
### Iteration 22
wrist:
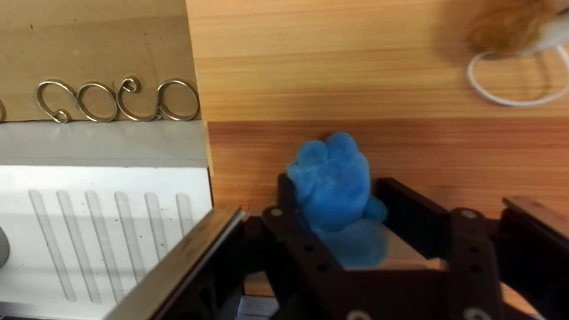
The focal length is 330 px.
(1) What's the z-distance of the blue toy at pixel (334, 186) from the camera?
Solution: About 143 mm
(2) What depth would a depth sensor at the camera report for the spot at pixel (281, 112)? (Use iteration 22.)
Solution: About 160 mm

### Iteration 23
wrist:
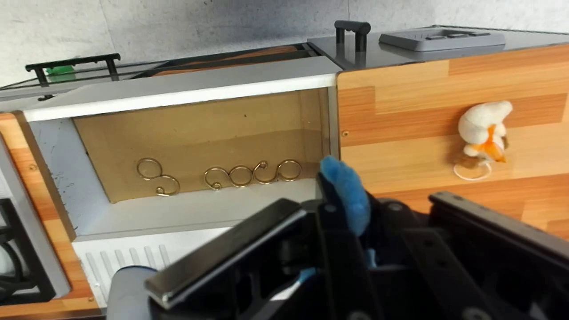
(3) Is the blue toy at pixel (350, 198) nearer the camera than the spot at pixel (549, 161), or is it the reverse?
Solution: The blue toy at pixel (350, 198)
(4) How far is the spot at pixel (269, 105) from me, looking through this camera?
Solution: About 417 mm

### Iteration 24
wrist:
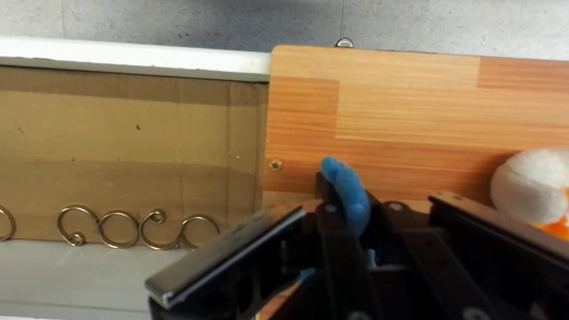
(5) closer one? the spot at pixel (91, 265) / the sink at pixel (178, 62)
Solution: The sink at pixel (178, 62)
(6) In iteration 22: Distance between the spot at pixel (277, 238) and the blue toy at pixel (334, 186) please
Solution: About 49 mm
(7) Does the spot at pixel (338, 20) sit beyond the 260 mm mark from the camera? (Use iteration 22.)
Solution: Nope

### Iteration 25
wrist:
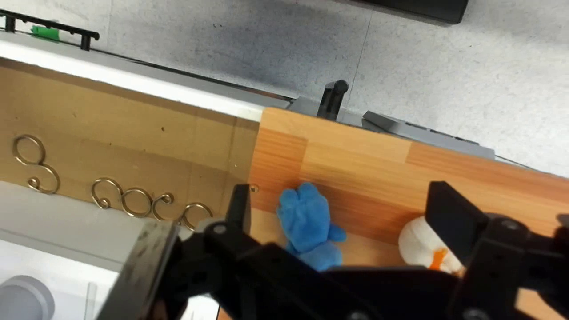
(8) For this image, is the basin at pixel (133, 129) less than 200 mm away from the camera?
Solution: Nope
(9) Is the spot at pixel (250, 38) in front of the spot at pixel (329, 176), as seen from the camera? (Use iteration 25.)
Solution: Nope
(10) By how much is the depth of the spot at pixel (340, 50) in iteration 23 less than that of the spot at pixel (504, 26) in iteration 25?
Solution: 244 mm

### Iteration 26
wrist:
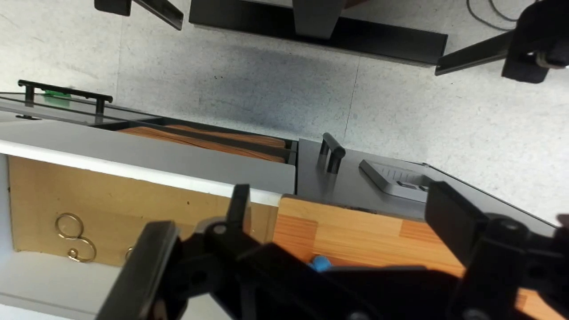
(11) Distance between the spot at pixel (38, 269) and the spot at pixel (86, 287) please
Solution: About 72 mm
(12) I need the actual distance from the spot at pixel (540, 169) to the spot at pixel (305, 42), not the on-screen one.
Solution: About 676 mm
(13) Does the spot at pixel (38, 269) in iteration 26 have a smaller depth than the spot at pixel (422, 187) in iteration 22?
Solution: Nope
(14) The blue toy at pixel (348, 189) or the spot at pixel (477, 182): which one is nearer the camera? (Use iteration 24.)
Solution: The blue toy at pixel (348, 189)
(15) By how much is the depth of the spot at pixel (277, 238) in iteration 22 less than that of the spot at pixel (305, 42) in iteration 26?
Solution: 707 mm
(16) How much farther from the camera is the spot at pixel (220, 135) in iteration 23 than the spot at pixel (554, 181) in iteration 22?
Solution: 282 mm
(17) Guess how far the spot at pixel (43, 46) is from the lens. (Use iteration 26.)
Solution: About 883 mm
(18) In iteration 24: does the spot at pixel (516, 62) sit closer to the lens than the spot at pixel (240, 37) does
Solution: Yep
